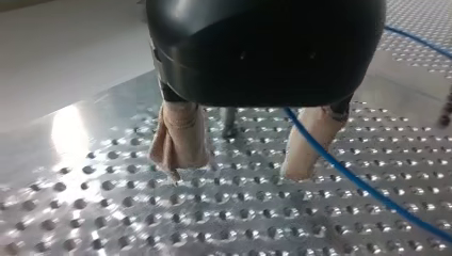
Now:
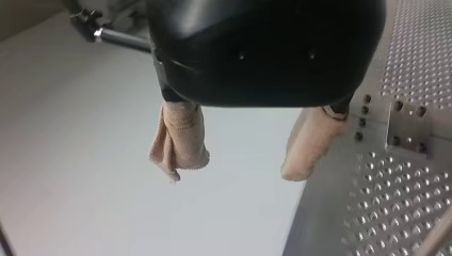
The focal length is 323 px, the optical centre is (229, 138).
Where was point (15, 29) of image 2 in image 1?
out of view
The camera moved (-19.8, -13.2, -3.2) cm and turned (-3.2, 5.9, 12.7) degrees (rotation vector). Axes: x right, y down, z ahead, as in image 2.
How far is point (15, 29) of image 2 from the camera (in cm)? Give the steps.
Same point in image 1: out of view, so can't triangulate
Estimated depth ≈ 212.7 cm
